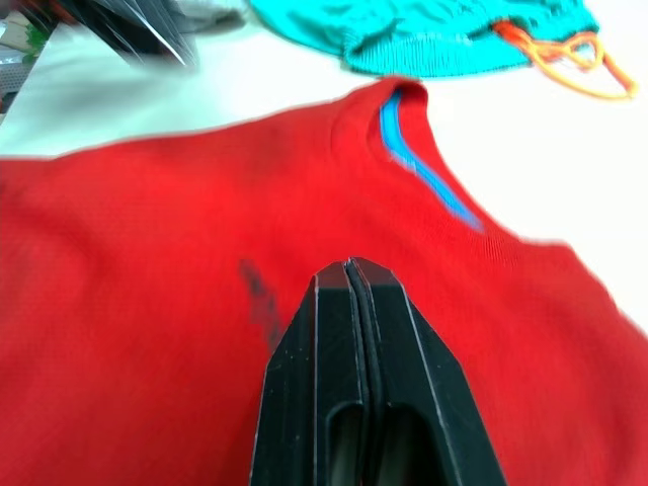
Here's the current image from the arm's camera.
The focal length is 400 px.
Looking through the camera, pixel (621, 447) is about 9.9 centimeters away.
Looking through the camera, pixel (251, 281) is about 12.4 centimeters away.
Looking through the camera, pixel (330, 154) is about 17.4 centimeters away.
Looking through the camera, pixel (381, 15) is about 29.7 centimeters away.
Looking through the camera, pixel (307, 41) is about 30.6 centimeters away.
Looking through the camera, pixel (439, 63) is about 27.8 centimeters away.
